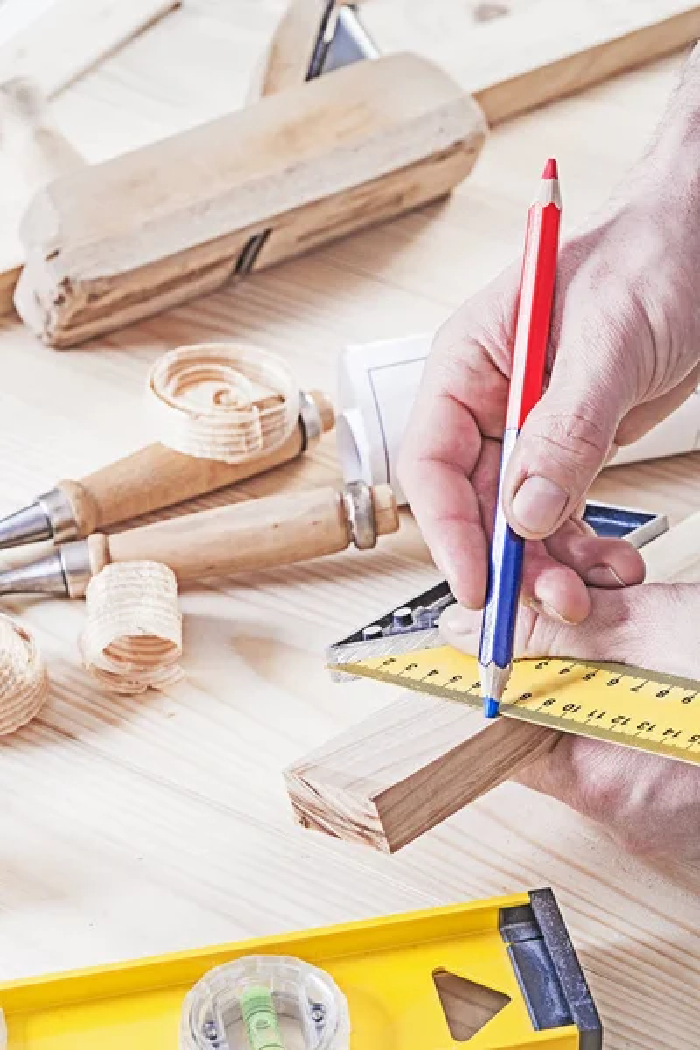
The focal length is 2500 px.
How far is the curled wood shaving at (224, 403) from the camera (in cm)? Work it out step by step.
Opposite edges: (148, 396), (299, 396)
Real size ≈ 5.7 cm
Size in the image = 299 - 148 = 151 px
Distance = focal length · real size / size in the image = 2500 · 5.7 / 151 = 94.4 cm
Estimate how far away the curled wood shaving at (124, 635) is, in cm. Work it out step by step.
Opposite edges: (131, 562), (131, 694)
Real size ≈ 4.5 cm
Size in the image = 694 - 562 = 132 px
Distance = focal length · real size / size in the image = 2500 · 4.5 / 132 = 85.2 cm
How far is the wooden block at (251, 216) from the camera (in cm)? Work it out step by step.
Opposite edges: (14, 293), (479, 106)
Real size ≈ 20.2 cm
Size in the image = √((479 - 14)² + (293 - 106)²) = 501 px
Distance = focal length · real size / size in the image = 2500 · 20.2 / 501 = 100.8 cm
